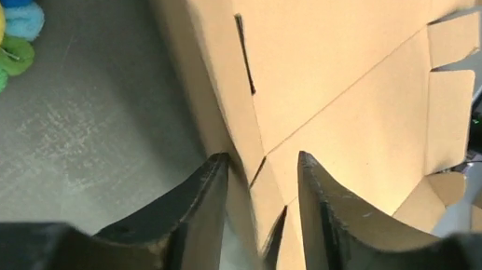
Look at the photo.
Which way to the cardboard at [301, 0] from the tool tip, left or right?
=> right
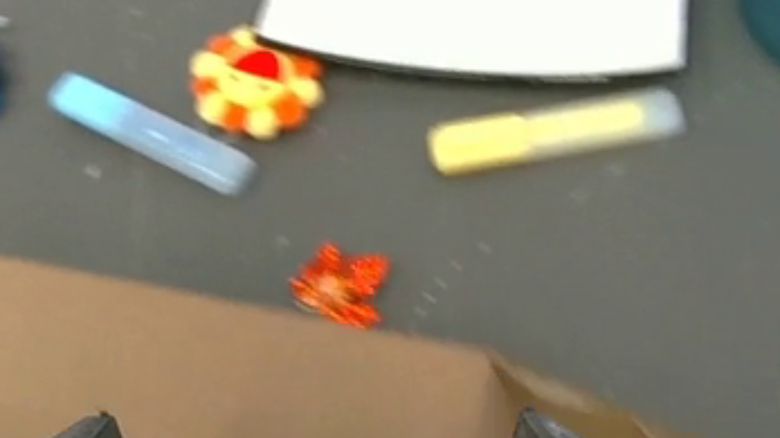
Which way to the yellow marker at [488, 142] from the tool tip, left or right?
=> right
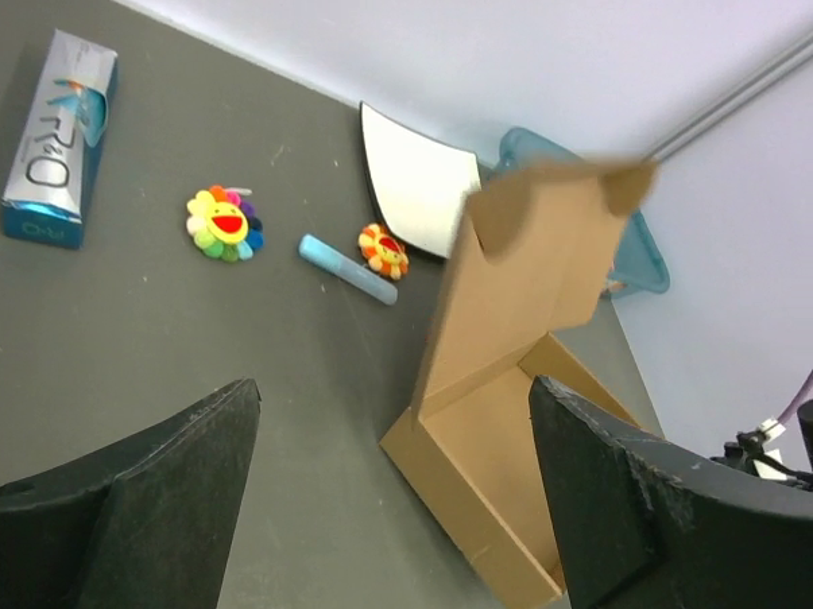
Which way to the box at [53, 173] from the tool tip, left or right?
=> left
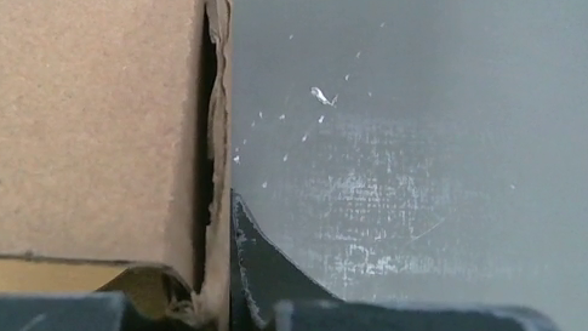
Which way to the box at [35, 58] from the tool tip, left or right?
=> left
